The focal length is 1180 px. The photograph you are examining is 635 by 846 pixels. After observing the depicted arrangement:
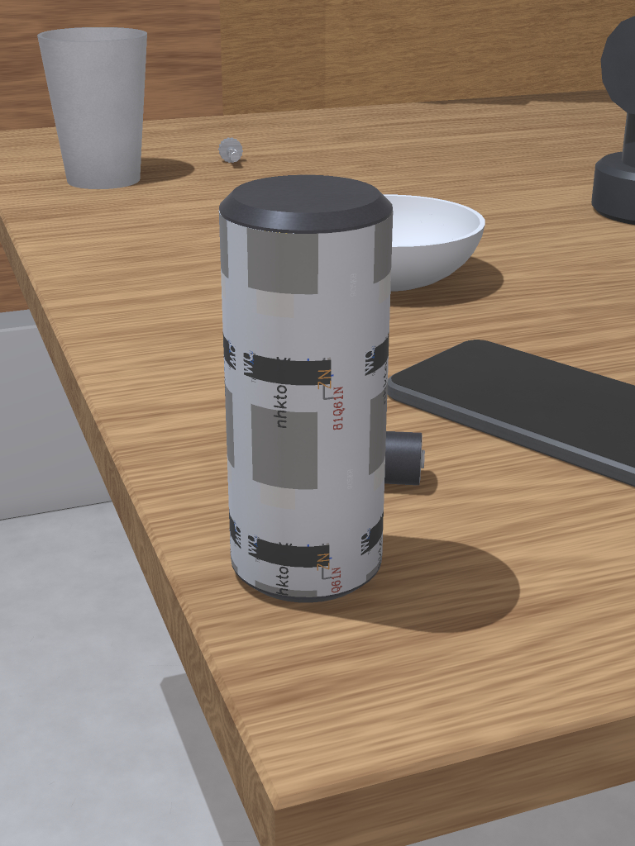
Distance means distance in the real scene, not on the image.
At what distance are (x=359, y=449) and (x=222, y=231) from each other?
0.263 ft

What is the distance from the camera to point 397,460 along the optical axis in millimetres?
460

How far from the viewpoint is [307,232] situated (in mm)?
338

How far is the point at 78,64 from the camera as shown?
2.749ft

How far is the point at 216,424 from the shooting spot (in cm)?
52.2

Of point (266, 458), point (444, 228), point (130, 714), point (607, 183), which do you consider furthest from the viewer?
point (130, 714)

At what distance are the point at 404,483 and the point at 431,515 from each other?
22 millimetres

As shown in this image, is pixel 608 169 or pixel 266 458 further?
pixel 608 169

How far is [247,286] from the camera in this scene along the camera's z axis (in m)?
0.35

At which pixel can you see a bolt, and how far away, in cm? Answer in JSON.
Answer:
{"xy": [231, 149], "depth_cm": 94.9}

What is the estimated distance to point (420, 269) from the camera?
2.135 ft

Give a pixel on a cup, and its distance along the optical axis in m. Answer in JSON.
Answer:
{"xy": [97, 102], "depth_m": 0.852}

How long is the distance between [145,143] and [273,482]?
2.355 ft

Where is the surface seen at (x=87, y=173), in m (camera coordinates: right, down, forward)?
(-0.172, -0.186, 0.881)

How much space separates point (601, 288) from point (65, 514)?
1.66 meters

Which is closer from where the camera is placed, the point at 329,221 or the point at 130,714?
the point at 329,221

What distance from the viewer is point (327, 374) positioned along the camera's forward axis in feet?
1.17

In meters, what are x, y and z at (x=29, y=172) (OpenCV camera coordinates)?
(-0.228, -0.198, 0.934)

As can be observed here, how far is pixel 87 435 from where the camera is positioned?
1.844 ft
